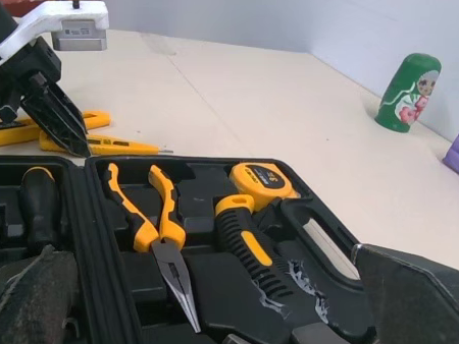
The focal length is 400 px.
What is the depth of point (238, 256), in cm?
26.4
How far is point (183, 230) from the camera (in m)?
0.268
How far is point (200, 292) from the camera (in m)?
0.230
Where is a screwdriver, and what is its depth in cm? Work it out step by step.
Position in the image: (38, 195)
Opposite edges: (22, 212), (59, 205)
Apparent size = sqrt((59 - 22)^2 + (212 - 205)^2) = 38 px
Real size ≈ 2.3 cm
Depth = focal length * real size / apparent size = 400 * 2.3 / 38 = 24.2 cm
